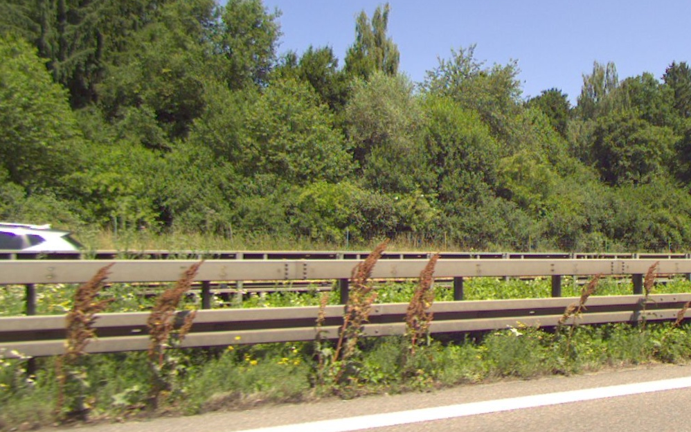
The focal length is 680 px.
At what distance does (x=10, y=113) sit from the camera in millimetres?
33019

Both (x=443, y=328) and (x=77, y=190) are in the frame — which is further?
(x=77, y=190)

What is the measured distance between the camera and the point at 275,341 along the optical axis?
685cm

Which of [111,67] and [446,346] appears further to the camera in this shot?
[111,67]

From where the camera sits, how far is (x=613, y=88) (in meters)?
69.3

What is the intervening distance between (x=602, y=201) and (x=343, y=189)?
717 inches

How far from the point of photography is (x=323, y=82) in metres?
45.4

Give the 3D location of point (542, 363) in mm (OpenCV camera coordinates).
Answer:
(2037, 1470, 6819)

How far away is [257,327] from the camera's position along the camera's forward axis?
20.4ft

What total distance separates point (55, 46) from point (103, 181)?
18830mm

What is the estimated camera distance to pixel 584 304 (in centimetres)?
762

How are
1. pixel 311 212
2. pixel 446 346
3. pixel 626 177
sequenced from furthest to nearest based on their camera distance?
pixel 626 177 > pixel 311 212 > pixel 446 346

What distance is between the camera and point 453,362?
6560mm

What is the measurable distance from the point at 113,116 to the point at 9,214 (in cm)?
1819

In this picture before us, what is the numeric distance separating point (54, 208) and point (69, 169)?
98.7 inches

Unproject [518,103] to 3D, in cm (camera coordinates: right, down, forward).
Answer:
(1329, -827, 5086)

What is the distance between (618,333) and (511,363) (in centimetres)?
181

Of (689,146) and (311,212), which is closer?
(311,212)

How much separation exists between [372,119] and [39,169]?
17.3 m

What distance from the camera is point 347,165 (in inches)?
1547

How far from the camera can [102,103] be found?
4860 cm

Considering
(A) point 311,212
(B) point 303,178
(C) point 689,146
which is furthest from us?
(C) point 689,146

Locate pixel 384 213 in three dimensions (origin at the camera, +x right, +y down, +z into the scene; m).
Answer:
(2.18, -0.12, 36.71)
